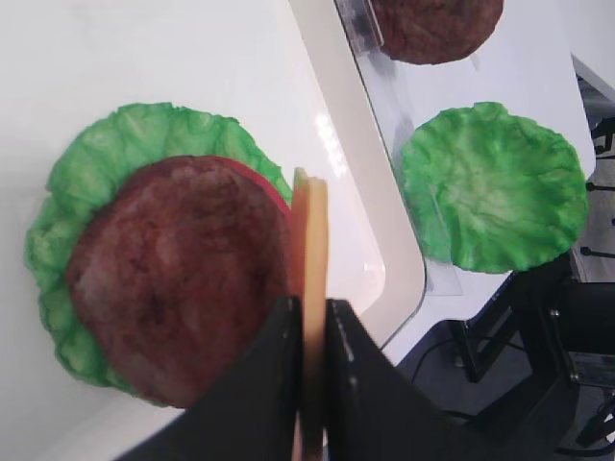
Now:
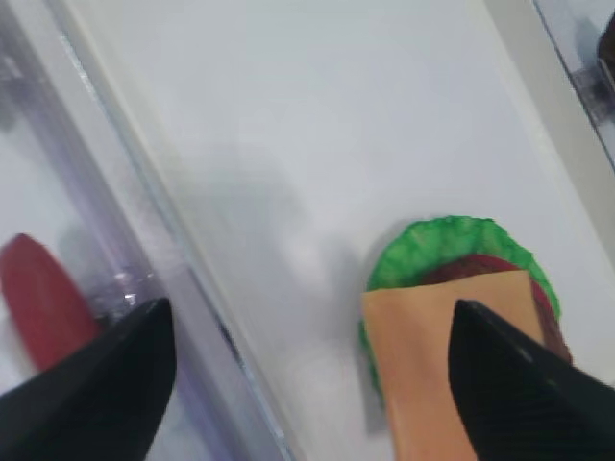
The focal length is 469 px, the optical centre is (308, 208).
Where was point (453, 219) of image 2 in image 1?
[186, 110]
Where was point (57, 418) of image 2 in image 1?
on the gripper
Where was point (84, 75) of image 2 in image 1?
out of view
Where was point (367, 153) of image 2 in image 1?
[75, 13]
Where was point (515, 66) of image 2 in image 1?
out of view
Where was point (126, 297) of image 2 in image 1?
out of view
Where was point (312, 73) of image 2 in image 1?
out of view
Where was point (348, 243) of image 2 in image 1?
[32, 130]
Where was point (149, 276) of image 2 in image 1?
out of view
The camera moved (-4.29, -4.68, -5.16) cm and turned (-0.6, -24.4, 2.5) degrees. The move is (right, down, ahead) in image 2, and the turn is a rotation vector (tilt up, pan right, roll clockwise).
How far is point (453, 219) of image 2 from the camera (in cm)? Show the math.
Match in image 1: (186, 110)
Lens distortion: small
Corrected for the turn = (186, 110) rotated by (0.6, 24.4, -2.5) degrees = (385, 108)
Parallax in y = 108 - 219 = -111 px
Pixels from centre = 108 - 208 = -100 px
Depth = (focal length * move down - pixels from centre * move ahead) / parallax = (469 * (-4.68) - (-100) * (-5.16)) / (-111) = (-2194.92 - 516) / (-111) = -2710.92 / (-111) = 24.4 cm
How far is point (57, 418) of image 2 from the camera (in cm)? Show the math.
Match in image 1: it moves with the camera, so can't triangulate
Depth ~ 7.0 cm
